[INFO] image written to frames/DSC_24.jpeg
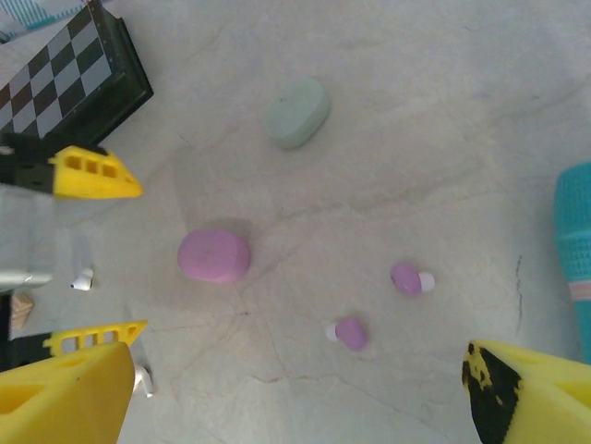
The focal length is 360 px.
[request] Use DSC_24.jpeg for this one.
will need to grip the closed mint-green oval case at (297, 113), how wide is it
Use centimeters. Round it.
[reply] The span of the closed mint-green oval case at (297, 113) from edge to edge is 6 centimeters.
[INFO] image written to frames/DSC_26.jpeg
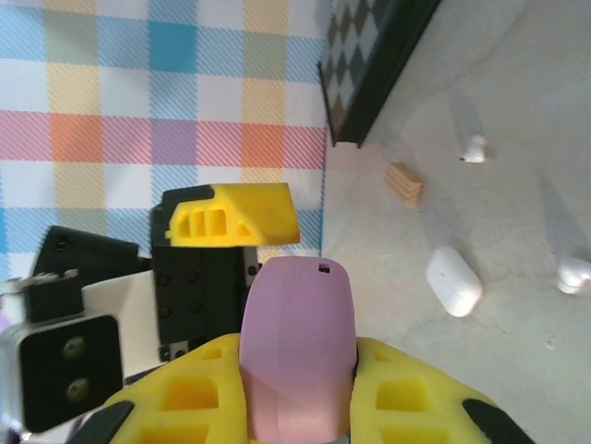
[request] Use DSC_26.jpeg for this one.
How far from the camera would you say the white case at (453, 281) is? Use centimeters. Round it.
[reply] The camera depth at the white case at (453, 281) is 30 centimeters.
